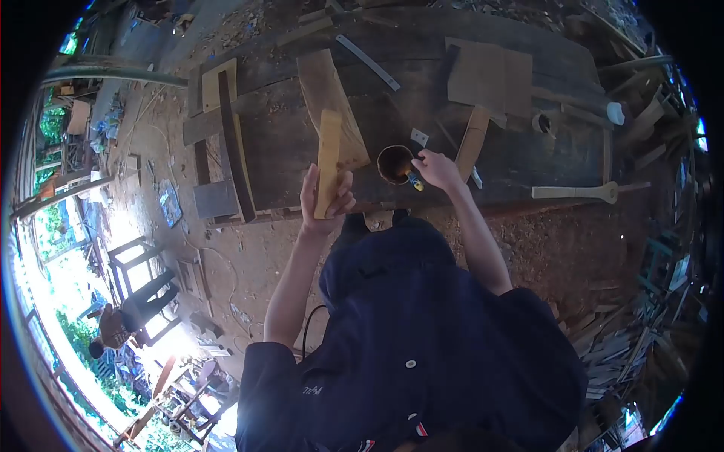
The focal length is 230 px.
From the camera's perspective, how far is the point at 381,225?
150.4 cm

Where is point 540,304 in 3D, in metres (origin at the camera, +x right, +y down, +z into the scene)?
(0.285, 0.114, 0.280)

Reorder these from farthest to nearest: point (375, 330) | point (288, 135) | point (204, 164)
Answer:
1. point (204, 164)
2. point (288, 135)
3. point (375, 330)

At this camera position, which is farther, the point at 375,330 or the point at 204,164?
the point at 204,164

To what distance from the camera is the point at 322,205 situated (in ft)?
1.415

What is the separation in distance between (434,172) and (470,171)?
32.0 cm

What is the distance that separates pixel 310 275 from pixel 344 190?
18.8 centimetres

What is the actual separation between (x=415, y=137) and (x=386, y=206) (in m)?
0.273

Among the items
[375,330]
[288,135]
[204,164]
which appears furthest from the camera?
[204,164]

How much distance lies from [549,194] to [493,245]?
0.724 m

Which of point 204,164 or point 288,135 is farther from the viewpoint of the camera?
point 204,164

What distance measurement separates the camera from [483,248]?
0.423 metres

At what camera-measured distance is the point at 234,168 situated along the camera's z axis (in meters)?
0.770

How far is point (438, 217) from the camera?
1492mm

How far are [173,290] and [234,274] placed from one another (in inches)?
45.40

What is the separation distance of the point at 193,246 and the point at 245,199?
153.5 cm

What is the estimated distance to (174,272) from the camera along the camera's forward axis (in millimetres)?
1904

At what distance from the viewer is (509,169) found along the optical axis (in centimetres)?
71.9

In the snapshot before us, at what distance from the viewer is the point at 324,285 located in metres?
0.564

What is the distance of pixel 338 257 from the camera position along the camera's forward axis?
0.601 meters

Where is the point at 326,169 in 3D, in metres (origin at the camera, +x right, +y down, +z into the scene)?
(-0.070, -0.123, 0.425)

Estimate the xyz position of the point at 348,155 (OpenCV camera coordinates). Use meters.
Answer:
(-0.044, -0.247, 0.703)
